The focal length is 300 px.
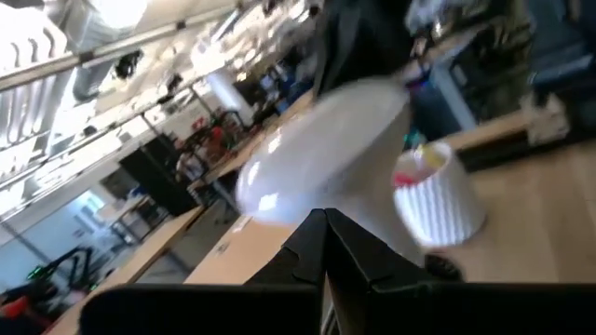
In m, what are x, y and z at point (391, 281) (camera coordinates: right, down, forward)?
(0.018, 0.022, 0.058)

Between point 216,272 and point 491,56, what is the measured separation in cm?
283.2

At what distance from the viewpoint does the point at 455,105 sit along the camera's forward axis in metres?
1.98

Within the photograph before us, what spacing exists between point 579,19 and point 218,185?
3.24 meters

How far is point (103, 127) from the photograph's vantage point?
4.67 metres

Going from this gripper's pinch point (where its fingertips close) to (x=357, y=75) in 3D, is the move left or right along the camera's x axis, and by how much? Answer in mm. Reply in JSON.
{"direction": "right", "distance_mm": 28}

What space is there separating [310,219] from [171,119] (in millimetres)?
5373

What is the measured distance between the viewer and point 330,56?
21.0 centimetres

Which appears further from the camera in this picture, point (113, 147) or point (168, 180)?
point (113, 147)

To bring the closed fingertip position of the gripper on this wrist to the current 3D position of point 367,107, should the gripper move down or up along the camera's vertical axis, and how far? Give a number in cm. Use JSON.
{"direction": "up", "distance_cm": 5.1}

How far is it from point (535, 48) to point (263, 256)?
768 mm

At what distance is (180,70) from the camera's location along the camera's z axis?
513.5 centimetres

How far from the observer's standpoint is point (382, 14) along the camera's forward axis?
0.19 m

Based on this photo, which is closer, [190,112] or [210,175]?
[210,175]

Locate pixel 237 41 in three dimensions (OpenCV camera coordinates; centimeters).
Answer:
(-109.4, -223.8, 523.3)

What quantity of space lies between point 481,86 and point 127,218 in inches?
191.60

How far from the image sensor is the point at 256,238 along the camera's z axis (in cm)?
103.8

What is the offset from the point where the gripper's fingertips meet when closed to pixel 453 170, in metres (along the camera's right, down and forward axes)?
(0.206, -0.018, 0.311)

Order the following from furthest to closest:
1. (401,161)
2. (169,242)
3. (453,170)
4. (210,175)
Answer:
1. (210,175)
2. (169,242)
3. (401,161)
4. (453,170)

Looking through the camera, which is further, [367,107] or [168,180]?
[168,180]

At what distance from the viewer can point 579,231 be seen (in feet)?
1.16

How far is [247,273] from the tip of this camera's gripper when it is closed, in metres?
0.82

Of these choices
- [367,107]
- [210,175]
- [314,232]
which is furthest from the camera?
[210,175]

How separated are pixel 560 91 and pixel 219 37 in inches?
216.72

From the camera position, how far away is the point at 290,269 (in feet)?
0.20

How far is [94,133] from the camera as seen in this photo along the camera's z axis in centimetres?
460.8

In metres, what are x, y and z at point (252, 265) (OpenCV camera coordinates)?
(-0.137, 0.280, 0.881)
